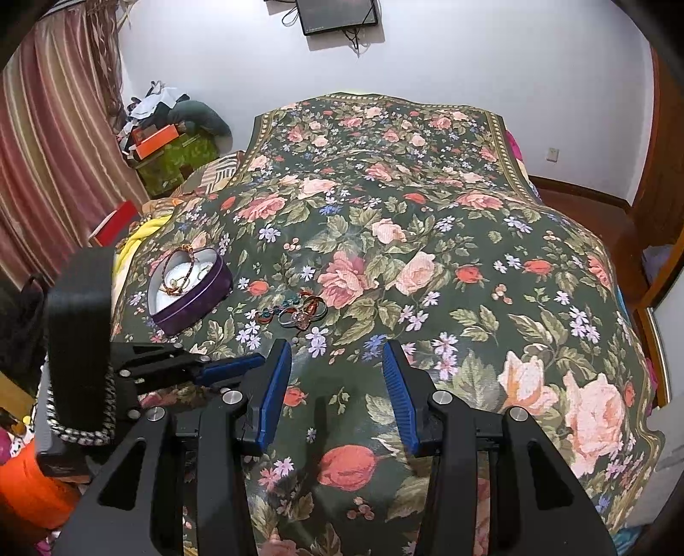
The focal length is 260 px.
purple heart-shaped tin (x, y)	190,295
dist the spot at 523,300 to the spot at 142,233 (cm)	67.8
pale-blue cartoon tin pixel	no pale-blue cartoon tin in view
